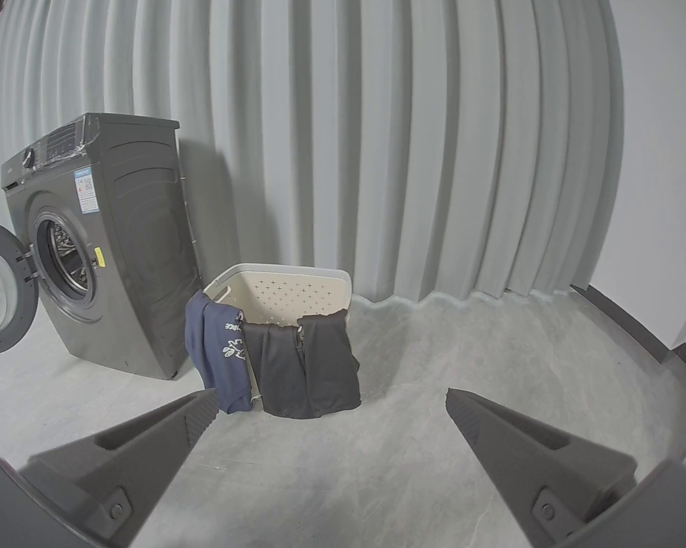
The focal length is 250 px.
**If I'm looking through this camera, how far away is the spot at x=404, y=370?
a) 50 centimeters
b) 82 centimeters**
b

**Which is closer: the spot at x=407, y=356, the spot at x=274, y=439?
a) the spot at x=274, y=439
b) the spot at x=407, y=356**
a

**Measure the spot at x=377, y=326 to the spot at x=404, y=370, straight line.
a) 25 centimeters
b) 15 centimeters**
a

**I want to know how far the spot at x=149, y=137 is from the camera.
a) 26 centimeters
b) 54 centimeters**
b

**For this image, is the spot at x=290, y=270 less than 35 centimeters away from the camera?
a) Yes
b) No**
b

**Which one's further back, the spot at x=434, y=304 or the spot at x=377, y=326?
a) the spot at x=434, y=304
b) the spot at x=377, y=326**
a

